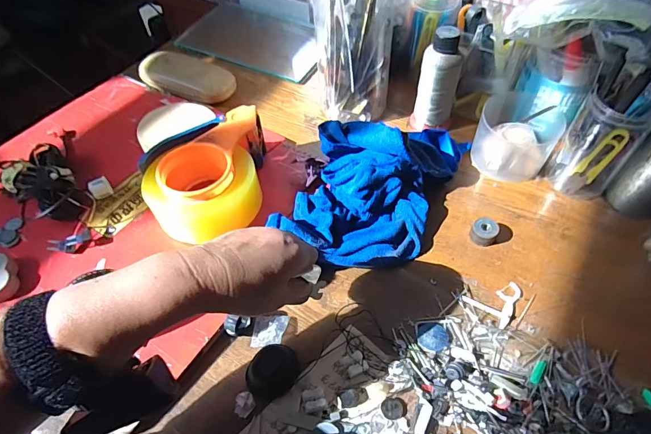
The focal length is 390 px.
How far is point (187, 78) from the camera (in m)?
0.575
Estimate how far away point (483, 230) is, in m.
0.441
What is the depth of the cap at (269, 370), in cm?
36.1
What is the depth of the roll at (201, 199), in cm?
43.7
